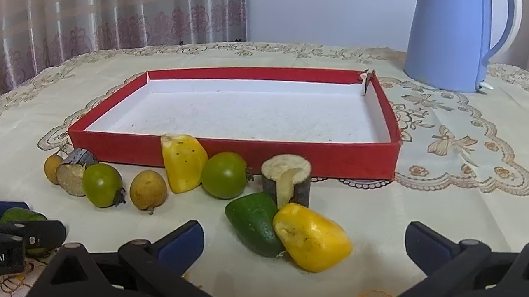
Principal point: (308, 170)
(1) What are the coordinates, in centimeters, of the blue electric kettle in a camera-centered frame with axes x right, y down, z forward?
Solution: (23.9, -16.2, 44.6)
